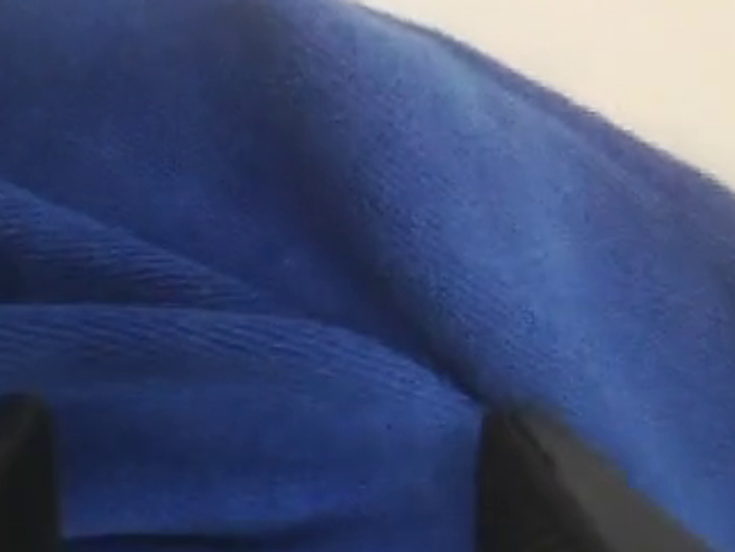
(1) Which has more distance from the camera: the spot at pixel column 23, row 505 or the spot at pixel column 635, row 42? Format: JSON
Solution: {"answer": "spot at pixel column 635, row 42"}
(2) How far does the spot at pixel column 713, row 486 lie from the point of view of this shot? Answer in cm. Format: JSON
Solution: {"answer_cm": 14.3}
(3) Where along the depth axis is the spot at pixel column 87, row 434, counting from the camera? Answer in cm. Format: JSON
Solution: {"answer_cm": 12.9}
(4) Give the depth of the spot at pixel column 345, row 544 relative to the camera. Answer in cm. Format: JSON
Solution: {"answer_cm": 13.8}
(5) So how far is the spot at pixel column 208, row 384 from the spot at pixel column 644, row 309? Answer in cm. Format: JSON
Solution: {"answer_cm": 5.4}
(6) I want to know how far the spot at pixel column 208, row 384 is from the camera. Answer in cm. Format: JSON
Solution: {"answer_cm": 12.9}
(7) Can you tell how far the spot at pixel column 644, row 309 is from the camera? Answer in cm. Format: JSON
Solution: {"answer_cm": 14.2}
